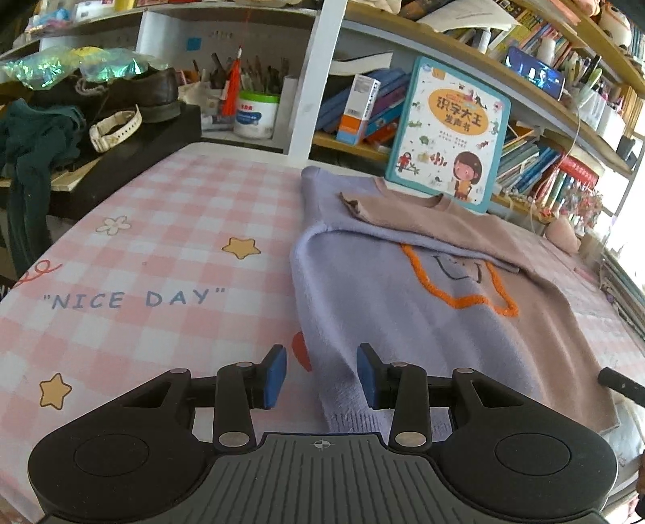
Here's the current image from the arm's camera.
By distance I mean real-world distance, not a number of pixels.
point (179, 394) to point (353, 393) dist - 0.094m.
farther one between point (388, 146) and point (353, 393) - Point (388, 146).
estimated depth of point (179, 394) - 0.074m.
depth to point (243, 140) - 0.569m.
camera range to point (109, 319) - 0.168m.
